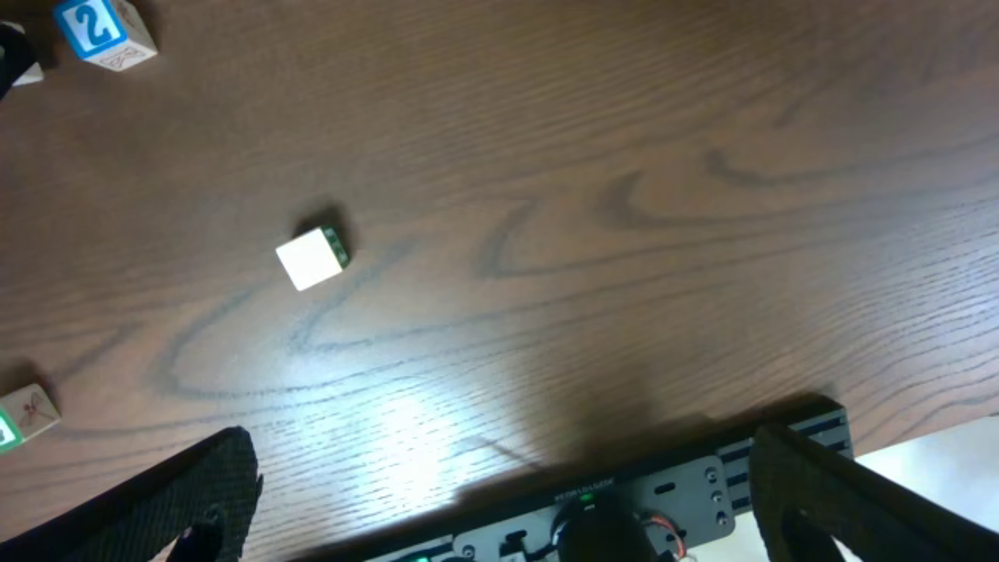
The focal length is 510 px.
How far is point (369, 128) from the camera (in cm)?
32.5
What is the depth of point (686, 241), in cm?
35.5
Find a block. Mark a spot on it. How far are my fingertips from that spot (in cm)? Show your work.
Where the fingertips would meet: pixel (493, 465), depth ≈ 9.5 cm
Block: pixel (314, 258), depth ≈ 30.7 cm
Ahead = object depth − fingertip depth = 30.7 − 9.5 = 21.2 cm
Right of the fingertips ≈ -10.9 cm
Down from the fingertips ≈ -4.7 cm
Total distance = √(ahead² + right² + down²) = √(21.2² + (-10.9)² + (-4.7)²) = 24.3 cm
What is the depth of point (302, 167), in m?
0.326
